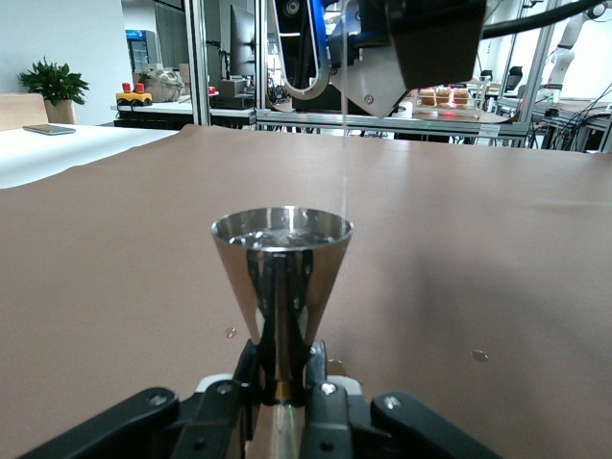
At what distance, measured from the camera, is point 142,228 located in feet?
1.471

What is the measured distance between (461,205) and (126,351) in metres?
0.489

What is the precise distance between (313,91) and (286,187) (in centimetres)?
38.1

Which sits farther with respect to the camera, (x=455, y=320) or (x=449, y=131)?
(x=449, y=131)

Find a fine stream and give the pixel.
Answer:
[345,142]

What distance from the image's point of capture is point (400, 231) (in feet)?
1.521

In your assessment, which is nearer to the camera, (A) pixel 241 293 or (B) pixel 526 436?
(A) pixel 241 293

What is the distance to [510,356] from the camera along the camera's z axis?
261 mm

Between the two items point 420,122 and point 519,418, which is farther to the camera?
point 420,122

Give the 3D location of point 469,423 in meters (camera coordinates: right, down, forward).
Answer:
(0.094, 0.111, 0.210)

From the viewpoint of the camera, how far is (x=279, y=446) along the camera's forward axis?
128 millimetres

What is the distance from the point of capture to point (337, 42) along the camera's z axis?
0.227m

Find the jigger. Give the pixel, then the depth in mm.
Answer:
(281,263), 110 mm

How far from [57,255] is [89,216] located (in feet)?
0.356

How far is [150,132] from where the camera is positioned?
1.114 meters

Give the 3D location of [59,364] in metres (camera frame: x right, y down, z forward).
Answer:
(-0.162, 0.088, 0.242)

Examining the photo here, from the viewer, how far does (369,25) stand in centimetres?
21.2

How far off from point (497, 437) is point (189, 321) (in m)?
0.218

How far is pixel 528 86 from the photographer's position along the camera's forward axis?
150.4 cm
